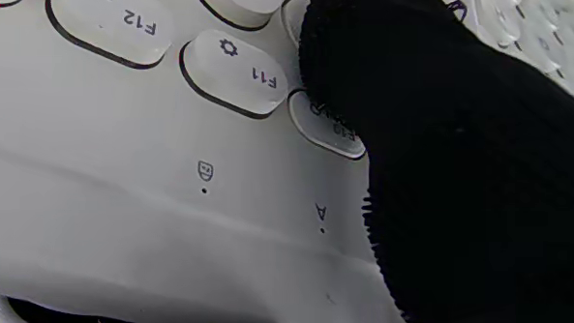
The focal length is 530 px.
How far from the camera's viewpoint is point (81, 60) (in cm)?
7.0

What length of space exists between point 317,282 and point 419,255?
1.6 centimetres

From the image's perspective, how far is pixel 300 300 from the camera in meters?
0.080

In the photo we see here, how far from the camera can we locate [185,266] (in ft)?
0.226

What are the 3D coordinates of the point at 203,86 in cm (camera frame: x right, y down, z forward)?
(-1.3, -1.2, 8.1)

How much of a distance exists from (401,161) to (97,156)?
4.1cm

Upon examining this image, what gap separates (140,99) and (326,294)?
41 millimetres

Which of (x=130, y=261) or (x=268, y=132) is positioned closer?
(x=130, y=261)

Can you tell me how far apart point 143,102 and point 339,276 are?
0.041 metres

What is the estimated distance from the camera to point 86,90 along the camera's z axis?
0.225 feet

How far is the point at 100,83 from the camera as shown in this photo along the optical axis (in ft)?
0.231

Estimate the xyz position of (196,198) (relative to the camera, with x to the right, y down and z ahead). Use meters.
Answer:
(-0.013, 0.005, 0.074)

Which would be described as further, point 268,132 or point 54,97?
point 268,132

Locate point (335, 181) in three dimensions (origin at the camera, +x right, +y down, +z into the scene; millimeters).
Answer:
(8, 3, 94)

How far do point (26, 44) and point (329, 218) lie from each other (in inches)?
2.13

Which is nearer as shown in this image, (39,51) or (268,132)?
(39,51)

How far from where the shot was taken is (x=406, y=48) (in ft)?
0.273

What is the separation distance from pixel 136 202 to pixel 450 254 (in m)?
0.041

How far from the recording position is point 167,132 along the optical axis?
7.5 centimetres

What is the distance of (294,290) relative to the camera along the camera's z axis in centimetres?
8.0

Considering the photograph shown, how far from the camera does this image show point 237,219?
7.7 cm
